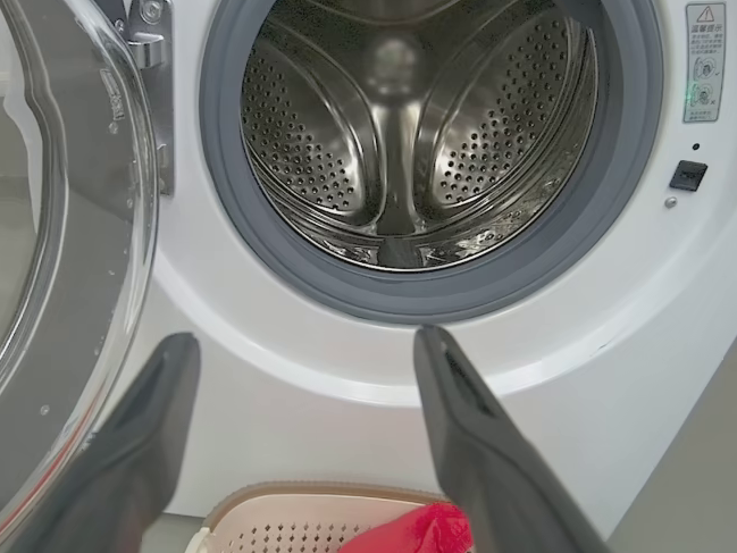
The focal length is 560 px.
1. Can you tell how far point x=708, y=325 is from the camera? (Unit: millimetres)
450
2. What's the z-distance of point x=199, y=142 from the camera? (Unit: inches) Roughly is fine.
15
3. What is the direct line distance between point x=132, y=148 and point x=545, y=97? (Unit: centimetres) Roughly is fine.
53
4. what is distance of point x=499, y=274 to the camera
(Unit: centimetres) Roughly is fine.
45
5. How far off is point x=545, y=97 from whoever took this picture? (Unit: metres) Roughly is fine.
0.63
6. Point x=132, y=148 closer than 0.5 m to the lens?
yes
